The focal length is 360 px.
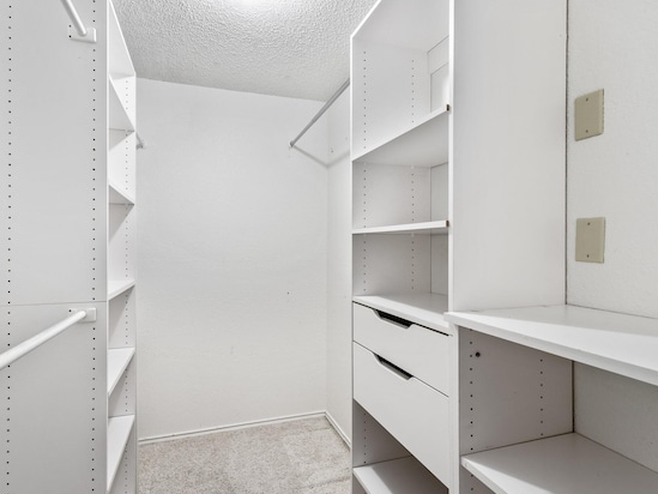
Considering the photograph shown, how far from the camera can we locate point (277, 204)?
103 inches

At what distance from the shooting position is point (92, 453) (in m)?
1.10

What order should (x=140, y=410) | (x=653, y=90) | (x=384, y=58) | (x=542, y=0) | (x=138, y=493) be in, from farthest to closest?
(x=140, y=410) > (x=138, y=493) > (x=384, y=58) > (x=542, y=0) > (x=653, y=90)

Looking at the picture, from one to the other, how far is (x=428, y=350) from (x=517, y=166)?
0.56 metres

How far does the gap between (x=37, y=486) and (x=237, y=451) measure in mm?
1348

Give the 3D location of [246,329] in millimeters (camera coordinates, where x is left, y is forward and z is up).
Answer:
(595, 2544, -587)

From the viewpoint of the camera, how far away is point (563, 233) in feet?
3.45

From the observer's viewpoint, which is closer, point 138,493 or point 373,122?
point 373,122

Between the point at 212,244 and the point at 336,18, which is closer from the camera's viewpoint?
the point at 336,18

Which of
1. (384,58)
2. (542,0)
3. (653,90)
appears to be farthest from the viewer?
(384,58)

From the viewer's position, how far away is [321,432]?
246cm

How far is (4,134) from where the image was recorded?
1.02m

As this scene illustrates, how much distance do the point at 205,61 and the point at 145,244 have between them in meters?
1.21

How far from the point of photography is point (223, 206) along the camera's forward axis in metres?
2.51

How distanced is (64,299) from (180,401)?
158 cm

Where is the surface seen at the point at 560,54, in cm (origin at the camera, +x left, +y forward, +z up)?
(-65, 104, 54)

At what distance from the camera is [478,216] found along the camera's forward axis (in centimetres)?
96

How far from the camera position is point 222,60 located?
6.87 feet

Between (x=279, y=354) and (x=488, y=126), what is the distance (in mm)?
2133

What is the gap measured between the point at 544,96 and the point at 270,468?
220cm

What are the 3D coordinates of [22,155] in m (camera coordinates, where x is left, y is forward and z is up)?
(0.92, 1.04, 0.27)

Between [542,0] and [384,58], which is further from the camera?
[384,58]

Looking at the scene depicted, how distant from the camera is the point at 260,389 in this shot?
8.40 feet
